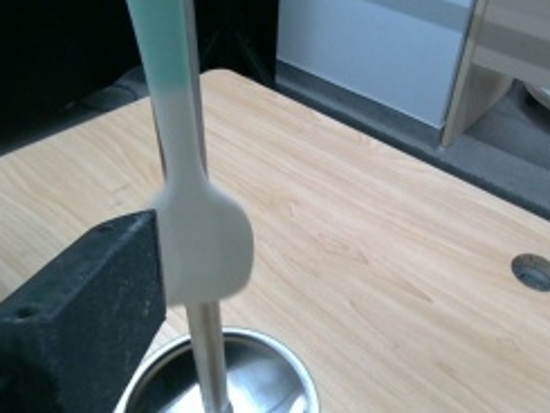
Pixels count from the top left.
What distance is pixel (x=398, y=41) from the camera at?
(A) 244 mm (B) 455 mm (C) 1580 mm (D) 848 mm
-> (C)
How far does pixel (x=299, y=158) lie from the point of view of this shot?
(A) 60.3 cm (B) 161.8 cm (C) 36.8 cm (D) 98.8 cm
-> (A)
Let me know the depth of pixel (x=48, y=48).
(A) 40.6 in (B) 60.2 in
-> (B)
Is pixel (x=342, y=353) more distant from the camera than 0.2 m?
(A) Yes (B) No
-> (A)
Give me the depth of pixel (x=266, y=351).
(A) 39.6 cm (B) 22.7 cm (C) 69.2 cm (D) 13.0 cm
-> (A)
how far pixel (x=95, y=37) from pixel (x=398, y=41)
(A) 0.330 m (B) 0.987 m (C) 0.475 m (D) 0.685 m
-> (B)
